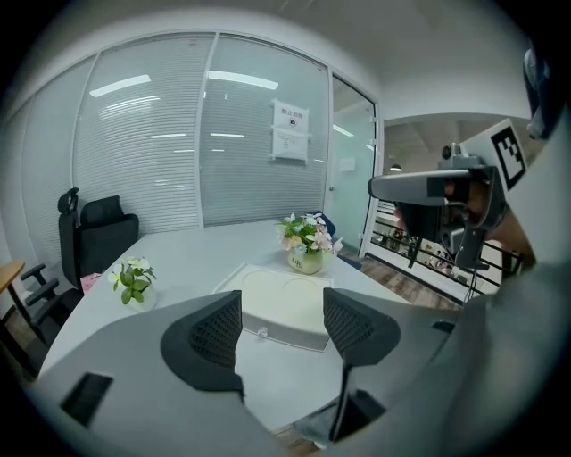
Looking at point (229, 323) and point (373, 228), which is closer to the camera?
point (229, 323)

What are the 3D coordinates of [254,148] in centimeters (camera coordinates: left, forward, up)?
(22.2, 88.8, 57.4)

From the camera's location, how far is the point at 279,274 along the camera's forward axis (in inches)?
13.06

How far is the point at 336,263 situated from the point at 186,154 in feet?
3.428

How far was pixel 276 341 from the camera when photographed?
21.8 cm

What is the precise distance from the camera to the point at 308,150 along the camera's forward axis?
3.566 feet

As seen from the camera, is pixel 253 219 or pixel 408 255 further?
pixel 408 255

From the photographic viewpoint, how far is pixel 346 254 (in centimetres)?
214.2

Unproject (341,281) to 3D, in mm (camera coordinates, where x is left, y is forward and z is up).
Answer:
(-182, 400, -177)

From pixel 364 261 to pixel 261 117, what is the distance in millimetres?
2228

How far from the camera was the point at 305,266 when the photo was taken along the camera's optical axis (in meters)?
0.436

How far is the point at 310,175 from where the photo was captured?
1.171 meters

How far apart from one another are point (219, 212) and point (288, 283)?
2.633ft

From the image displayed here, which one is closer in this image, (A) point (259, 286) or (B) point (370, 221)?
(A) point (259, 286)

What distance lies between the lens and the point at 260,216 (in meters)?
1.067

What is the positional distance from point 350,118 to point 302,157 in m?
1.584

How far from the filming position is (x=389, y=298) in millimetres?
311
